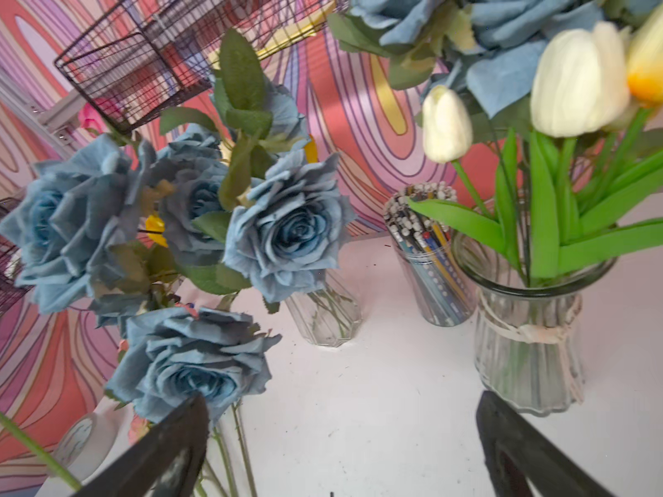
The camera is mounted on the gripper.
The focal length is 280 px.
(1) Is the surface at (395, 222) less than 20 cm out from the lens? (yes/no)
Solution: No.
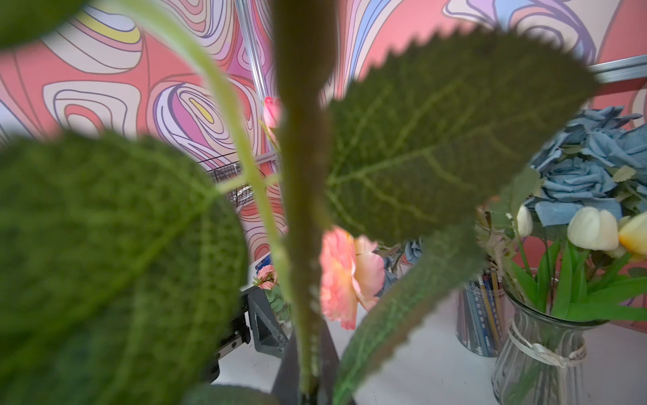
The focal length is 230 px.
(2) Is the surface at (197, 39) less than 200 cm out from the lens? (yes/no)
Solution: Yes.
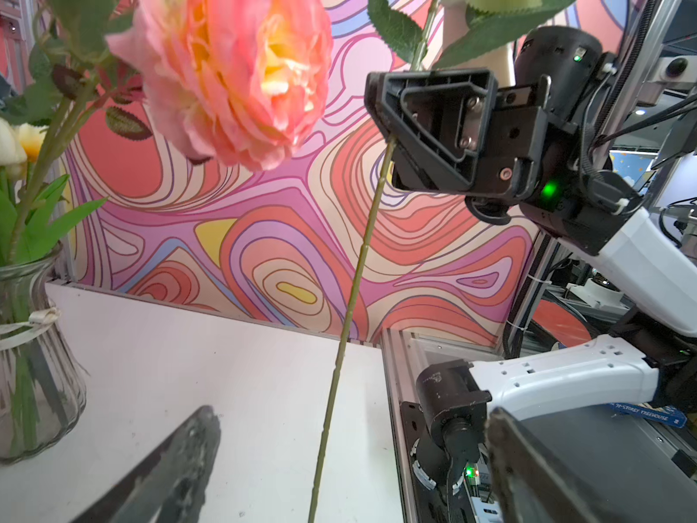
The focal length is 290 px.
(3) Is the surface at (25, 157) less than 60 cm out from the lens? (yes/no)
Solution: Yes.
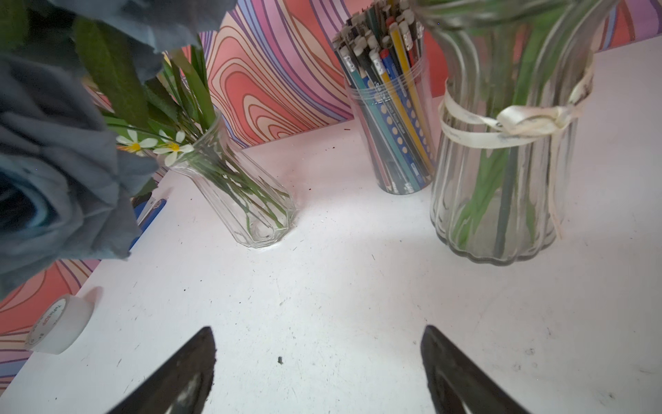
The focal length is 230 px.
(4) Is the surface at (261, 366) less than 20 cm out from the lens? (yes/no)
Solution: No.
